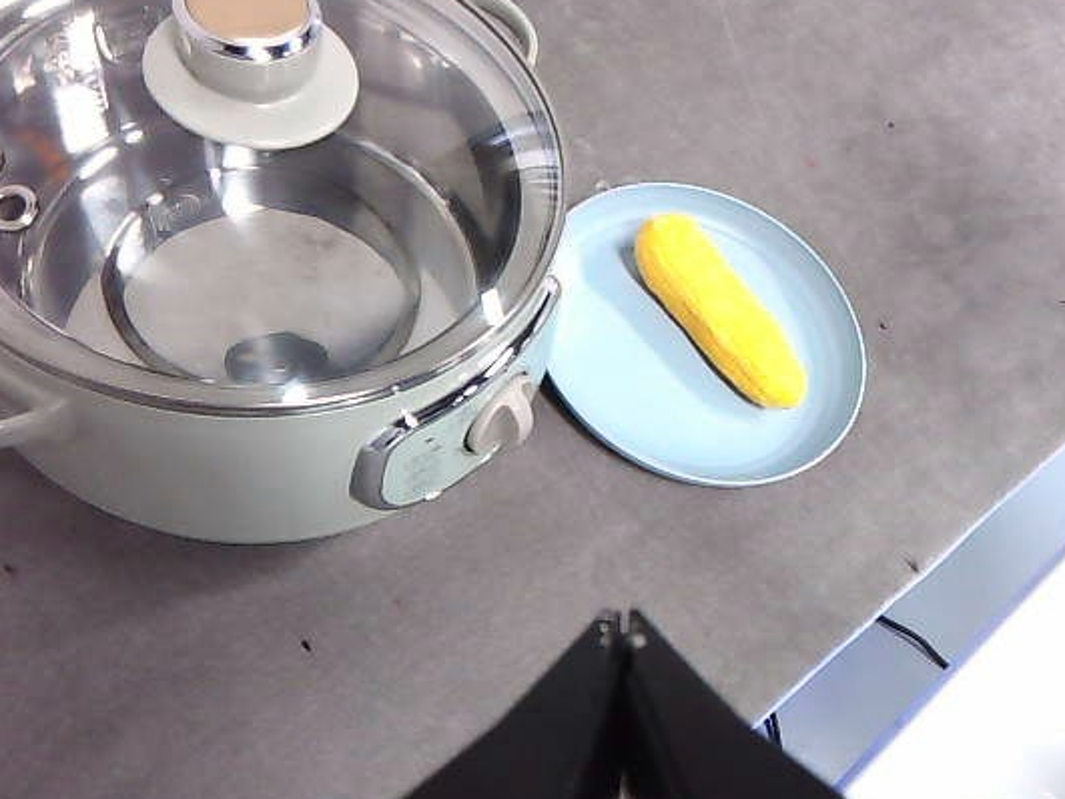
- What width must the gripper clear to close on the corn at (692, 280)? Answer in centimetres. Just the number.
= 4.3
- Need to know how long the corn at (692, 280) is before moving on. Answer in centimetres. Just the number.
= 13.2
- Let me know the depth of the lid at (175, 263). Answer in centimetres. Just the number.
= 43.0
